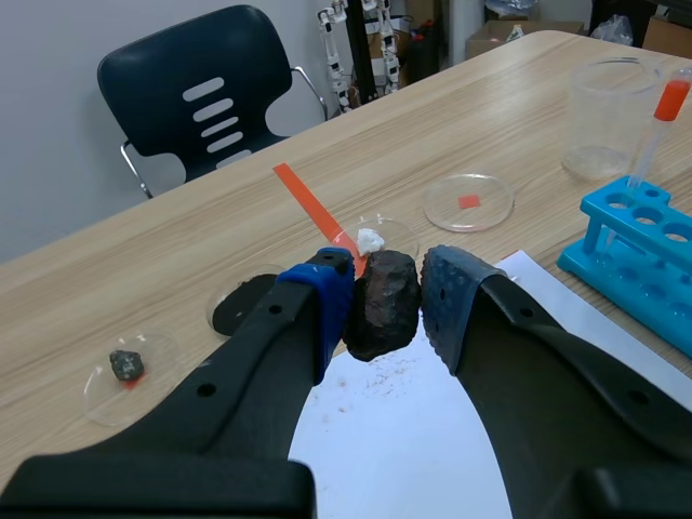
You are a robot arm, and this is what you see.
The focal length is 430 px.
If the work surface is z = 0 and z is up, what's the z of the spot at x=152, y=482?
Its height is 24.0 cm.
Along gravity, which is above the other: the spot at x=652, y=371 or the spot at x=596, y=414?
It's the spot at x=596, y=414.
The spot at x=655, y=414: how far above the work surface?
It's 21.3 cm up.
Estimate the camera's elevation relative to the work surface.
The camera is at 28.8 cm.
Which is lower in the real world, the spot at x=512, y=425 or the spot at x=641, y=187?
The spot at x=641, y=187 is lower.
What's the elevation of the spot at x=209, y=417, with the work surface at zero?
It's 22.6 cm up.
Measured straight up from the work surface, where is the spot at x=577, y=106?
Its height is 7.3 cm.
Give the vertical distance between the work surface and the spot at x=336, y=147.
It's 0.0 cm up.
